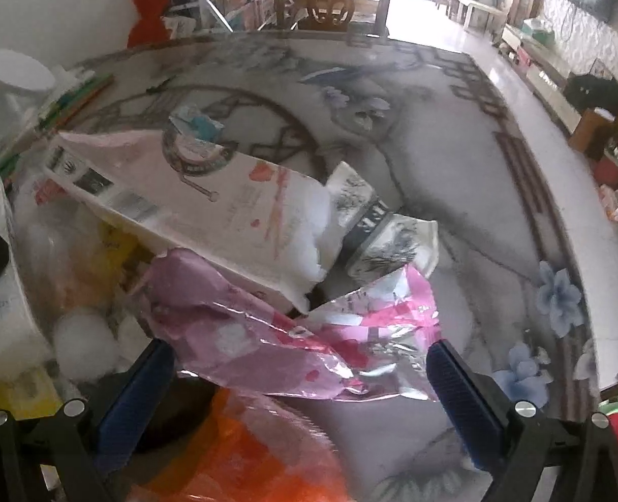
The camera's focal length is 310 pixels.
From the viewpoint of this photo, the pink foil wrapper at (280, 341) is 120 mm away.
The estimated distance from the point at (376, 434) to the pink foil wrapper at (280, 341) is 87 mm.
The depth of the point at (376, 434) is 149 mm.
